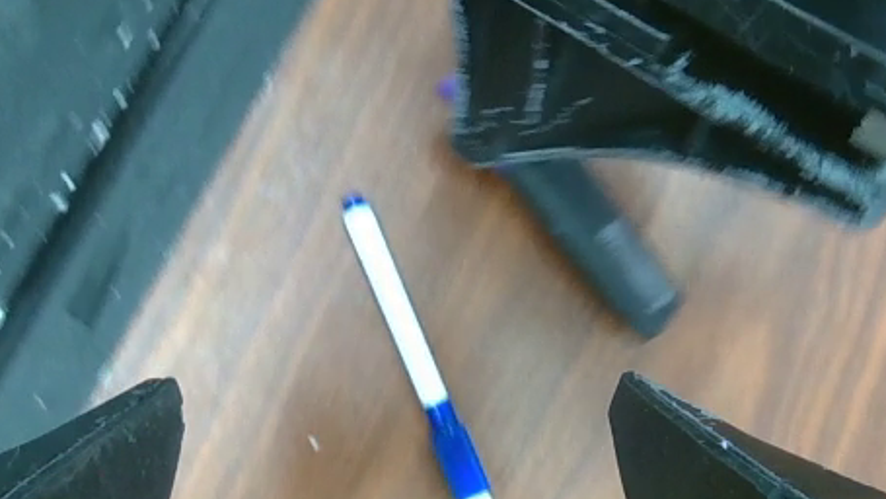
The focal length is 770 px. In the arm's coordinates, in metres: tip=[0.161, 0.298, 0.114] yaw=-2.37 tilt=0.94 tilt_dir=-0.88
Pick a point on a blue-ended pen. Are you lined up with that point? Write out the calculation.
Blue-ended pen: pixel (452, 445)
Spot straight below the gripper: (361, 375)
Error right in the picture ≈ 0.028 m
Error up in the picture ≈ -0.022 m
Picture right, in the arm's axes = (cos(yaw), sin(yaw)) = (cos(-2.37), sin(-2.37)) = (-0.717, -0.697)
Picture up, in the arm's axes = (-sin(yaw), cos(yaw)) = (0.697, -0.717)
Move = error right × picture right + error up × picture up = 0.028 × (-0.717, -0.697) + (-0.022) × (0.697, -0.717) = (-0.035, -0.004) m
Goal = tip + move = (0.161, 0.298) + (-0.035, -0.004) = (0.126, 0.294) m
Distance to move = √((-0.035)² + (-0.004)²) = 0.035 m
Lined up (within 0.02 m)? 0.035 ≥ 0.02, so no
